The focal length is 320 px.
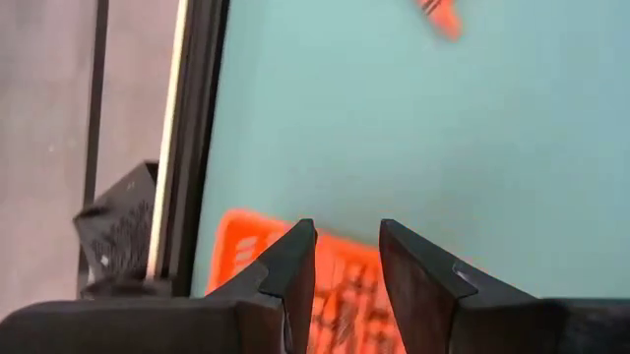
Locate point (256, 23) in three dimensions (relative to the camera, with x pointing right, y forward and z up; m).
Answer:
(-0.040, 0.206, 0.102)

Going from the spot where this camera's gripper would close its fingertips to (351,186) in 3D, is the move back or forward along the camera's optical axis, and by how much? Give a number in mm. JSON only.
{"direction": "forward", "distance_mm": 76}

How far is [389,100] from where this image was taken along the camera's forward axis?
7.00 inches

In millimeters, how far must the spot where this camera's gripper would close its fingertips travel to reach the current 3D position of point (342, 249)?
79

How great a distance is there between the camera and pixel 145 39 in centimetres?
124.9

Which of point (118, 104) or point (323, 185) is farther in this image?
point (118, 104)

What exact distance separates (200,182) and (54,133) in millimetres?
1669

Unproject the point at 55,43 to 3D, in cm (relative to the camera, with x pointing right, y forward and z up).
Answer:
(-119.5, 143.7, 62.2)

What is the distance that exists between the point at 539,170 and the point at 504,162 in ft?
0.052

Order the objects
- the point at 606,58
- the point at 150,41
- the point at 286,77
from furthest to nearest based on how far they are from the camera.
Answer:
1. the point at 150,41
2. the point at 286,77
3. the point at 606,58

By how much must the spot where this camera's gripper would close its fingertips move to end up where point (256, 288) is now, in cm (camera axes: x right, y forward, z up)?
(-2.2, -4.8, -0.2)

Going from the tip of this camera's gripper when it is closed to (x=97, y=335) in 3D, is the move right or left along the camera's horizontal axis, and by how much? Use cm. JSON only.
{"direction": "left", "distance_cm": 3.6}

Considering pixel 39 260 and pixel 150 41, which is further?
pixel 39 260

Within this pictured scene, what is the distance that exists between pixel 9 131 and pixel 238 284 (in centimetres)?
215.5

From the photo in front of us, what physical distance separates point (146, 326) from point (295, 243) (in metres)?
0.051

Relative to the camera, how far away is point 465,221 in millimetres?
165

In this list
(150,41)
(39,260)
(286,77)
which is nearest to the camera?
(286,77)

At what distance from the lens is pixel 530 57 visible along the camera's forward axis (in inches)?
6.08

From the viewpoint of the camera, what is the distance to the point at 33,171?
4.905 ft

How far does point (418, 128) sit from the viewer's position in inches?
6.80

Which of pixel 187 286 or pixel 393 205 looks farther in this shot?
pixel 187 286

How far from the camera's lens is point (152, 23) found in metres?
1.236

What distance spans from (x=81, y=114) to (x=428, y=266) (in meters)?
1.706

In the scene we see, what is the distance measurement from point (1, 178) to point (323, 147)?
213.1 centimetres

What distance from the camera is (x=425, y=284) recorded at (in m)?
0.071

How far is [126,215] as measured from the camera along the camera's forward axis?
578mm

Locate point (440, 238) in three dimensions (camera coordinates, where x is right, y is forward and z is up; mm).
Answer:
(65, 169, -31)
